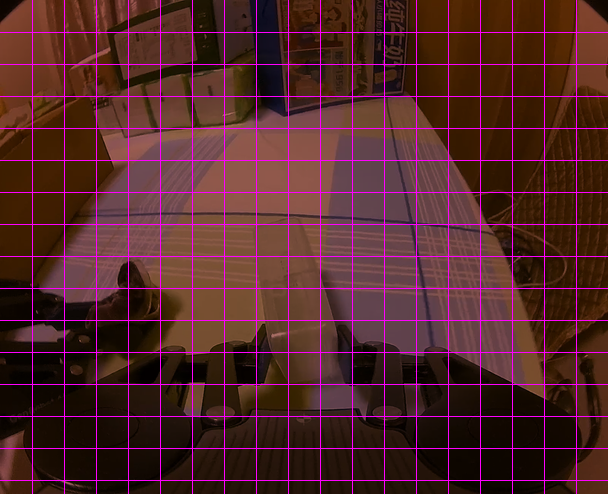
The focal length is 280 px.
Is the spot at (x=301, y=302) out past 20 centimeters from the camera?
No.
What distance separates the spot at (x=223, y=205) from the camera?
27.2 centimeters.
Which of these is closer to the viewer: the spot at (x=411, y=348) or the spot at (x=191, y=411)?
The spot at (x=191, y=411).
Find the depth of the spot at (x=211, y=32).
29.3 centimeters.
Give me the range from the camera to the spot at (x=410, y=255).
22.2 centimeters.
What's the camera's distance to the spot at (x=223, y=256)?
22.8 centimeters.
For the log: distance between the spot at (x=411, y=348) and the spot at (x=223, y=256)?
16.0 centimeters.
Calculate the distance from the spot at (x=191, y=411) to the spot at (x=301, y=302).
9.5 centimeters.
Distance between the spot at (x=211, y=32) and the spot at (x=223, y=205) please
27.9 centimeters.
